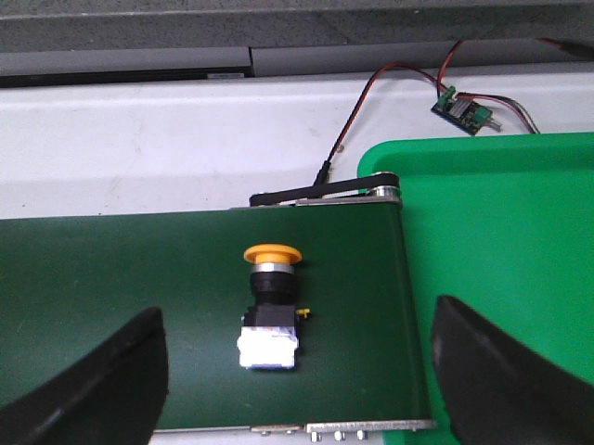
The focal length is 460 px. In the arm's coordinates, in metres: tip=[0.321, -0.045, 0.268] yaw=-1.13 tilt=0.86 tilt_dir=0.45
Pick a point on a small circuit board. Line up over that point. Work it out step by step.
Small circuit board: pixel (462, 111)
Spot straight below the gripper: (306, 409)
Offset right in the picture ≈ 0.156 m
Offset up in the picture ≈ 0.268 m
Picture right, in the arm's axes = (cos(yaw), sin(yaw)) = (cos(-1.13), sin(-1.13)) = (0.427, -0.904)
Picture up, in the arm's axes = (-sin(yaw), cos(yaw)) = (0.904, 0.427)
Move = offset right × picture right + offset up × picture up = 0.156 × (0.427, -0.904) + 0.268 × (0.904, 0.427) = (0.309, -0.027) m
Goal = tip + move = (0.321, -0.045) + (0.309, -0.027) = (0.630, -0.072) m
Distance to move = √(0.309² + (-0.027)²) = 0.310 m
Lined up before moving (within 0.02 m)? 0.310 ≥ 0.02, so no
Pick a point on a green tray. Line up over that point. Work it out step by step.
Green tray: pixel (497, 213)
Spot straight below the gripper: (306, 409)
Offset right in the picture ≈ 0.170 m
Offset up in the picture ≈ 0.162 m
Picture right, in the arm's axes = (cos(yaw), sin(yaw)) = (cos(-1.13), sin(-1.13)) = (0.427, -0.904)
Picture up, in the arm's axes = (-sin(yaw), cos(yaw)) = (0.904, 0.427)
Move = offset right × picture right + offset up × picture up = 0.170 × (0.427, -0.904) + 0.162 × (0.904, 0.427) = (0.219, -0.085) m
Goal = tip + move = (0.321, -0.045) + (0.219, -0.085) = (0.540, -0.130) m
Distance to move = √(0.219² + (-0.085)²) = 0.235 m
Lined up before moving (within 0.02 m)? 0.235 ≥ 0.02, so no
